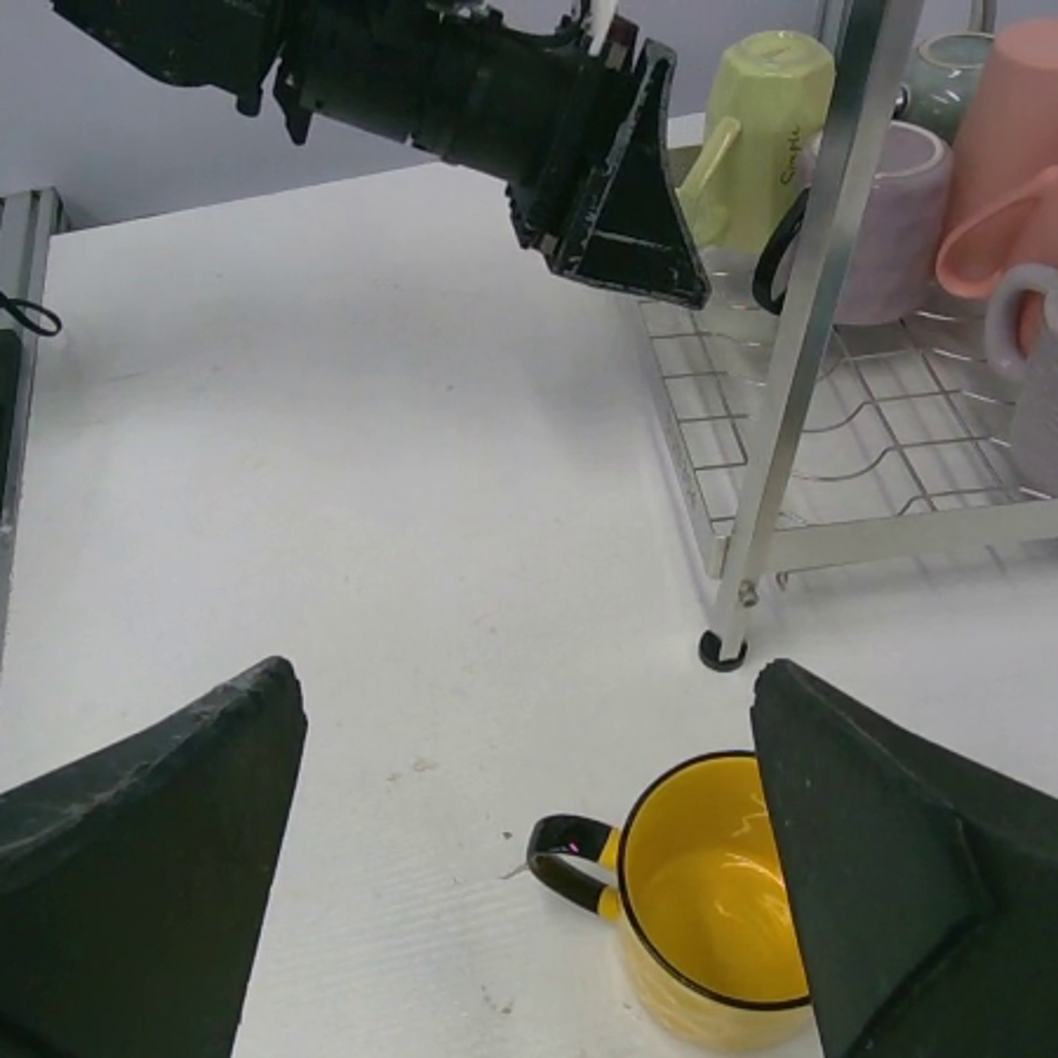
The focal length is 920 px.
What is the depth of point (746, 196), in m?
0.561
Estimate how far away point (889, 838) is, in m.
0.094
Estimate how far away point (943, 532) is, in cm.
42.0
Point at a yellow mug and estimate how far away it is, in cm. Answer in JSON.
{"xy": [699, 904], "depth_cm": 37.9}
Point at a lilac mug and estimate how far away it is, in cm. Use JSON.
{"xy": [887, 288], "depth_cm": 52.3}
